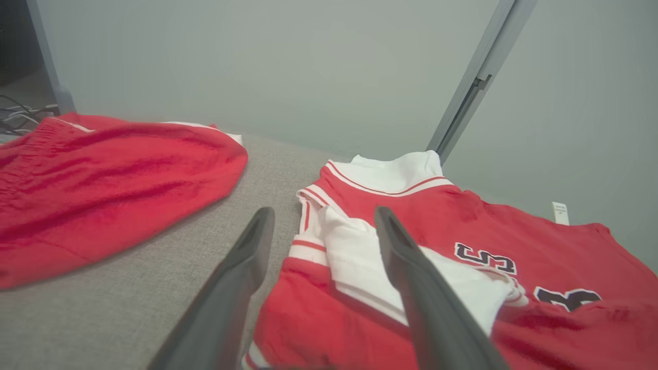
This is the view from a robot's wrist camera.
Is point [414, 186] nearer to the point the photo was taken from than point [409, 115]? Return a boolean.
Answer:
True
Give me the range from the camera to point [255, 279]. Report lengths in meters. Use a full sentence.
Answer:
Point [255, 279] has a depth from the camera of 0.081m.
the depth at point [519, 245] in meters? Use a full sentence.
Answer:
Point [519, 245] sits 0.264m from the camera.
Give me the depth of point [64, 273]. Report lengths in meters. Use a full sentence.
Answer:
Point [64, 273] has a depth from the camera of 0.142m.
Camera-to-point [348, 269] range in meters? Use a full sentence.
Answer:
From where the picture was taken, point [348, 269] is about 0.146m away.
